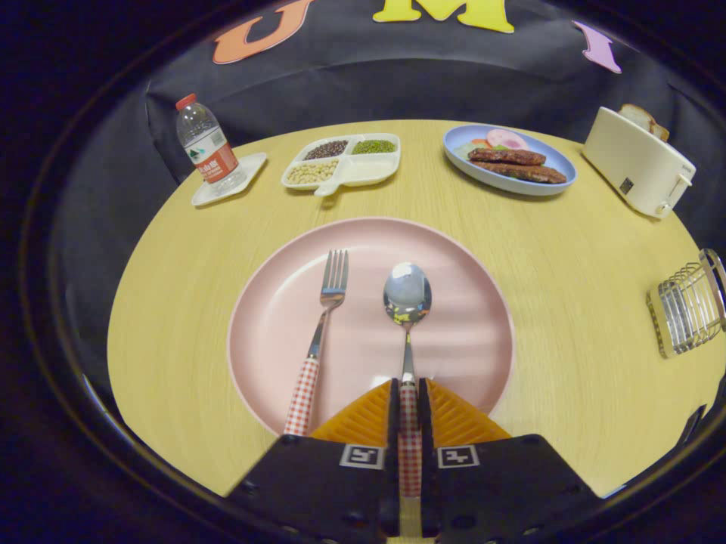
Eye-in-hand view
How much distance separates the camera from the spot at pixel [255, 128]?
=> 53.4 centimeters.
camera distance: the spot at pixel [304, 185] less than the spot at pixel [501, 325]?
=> No.
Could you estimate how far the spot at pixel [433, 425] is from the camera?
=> 7.3 centimeters.
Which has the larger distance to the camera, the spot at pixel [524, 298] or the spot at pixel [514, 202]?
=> The spot at pixel [514, 202].
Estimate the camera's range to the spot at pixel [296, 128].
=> 54.8 centimeters.
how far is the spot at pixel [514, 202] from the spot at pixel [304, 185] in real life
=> 26.3 centimeters.
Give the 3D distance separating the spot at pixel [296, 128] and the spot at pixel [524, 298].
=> 70.1 centimeters.
